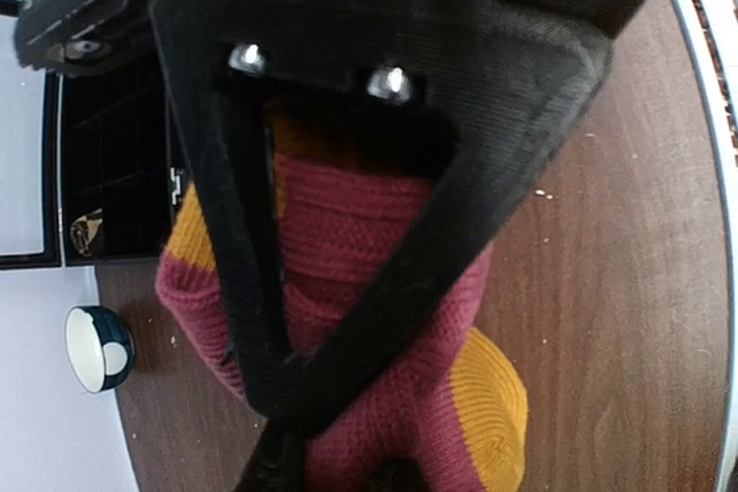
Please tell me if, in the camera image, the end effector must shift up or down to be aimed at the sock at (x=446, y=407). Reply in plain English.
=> Seen from the hand camera, aiming at the sock at (x=446, y=407) calls for a shift up.
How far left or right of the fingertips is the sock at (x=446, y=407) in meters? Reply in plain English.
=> Measured sideways from the fingers, the position of the sock at (x=446, y=407) is 0.019 metres to the right.
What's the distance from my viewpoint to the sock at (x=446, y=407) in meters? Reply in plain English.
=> The sock at (x=446, y=407) appears at a camera distance of 0.067 metres.
